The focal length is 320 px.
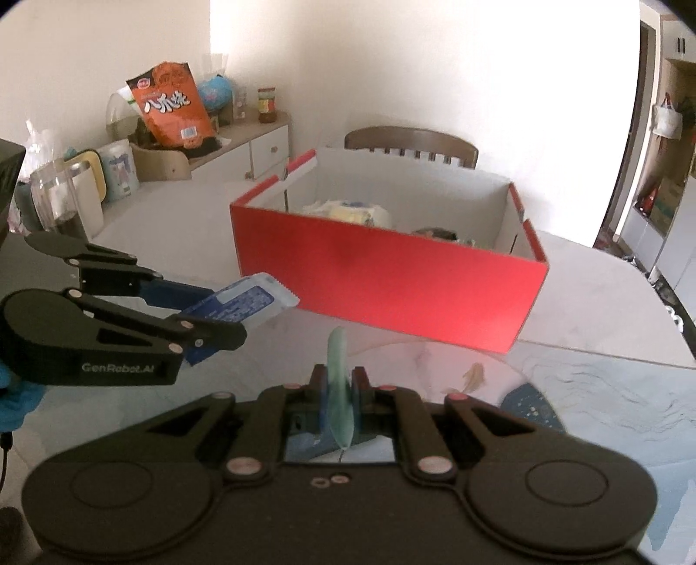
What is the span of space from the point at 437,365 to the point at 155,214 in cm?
53.0

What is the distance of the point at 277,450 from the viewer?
0.062 metres

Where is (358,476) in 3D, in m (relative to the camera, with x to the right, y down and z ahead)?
(0.003, 0.034, 0.055)

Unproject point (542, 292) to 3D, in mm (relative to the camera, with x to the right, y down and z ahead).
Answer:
(262, -6, 361)

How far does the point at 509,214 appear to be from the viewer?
35.0cm

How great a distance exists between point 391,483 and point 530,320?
1.110ft

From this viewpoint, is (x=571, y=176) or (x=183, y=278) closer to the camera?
(x=183, y=278)

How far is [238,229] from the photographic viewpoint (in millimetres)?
286

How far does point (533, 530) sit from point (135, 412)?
28.7cm

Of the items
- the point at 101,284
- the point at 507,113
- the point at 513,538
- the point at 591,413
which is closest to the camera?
the point at 513,538

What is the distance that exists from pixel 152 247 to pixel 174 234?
0.042 m

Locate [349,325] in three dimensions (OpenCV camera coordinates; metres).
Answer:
(0.009, 0.028, 0.314)

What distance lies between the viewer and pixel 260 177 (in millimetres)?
981

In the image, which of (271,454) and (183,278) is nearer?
(271,454)

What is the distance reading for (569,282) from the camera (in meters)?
0.378

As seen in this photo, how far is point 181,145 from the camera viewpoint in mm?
652

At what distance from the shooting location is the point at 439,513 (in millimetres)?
43

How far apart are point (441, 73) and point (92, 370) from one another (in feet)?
3.836

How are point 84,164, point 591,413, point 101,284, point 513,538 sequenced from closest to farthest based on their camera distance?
point 513,538
point 101,284
point 591,413
point 84,164

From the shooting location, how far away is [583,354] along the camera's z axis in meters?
0.280

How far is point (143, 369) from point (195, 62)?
51.35 inches

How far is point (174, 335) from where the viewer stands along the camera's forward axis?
135 mm

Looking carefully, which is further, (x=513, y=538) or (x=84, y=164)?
(x=84, y=164)
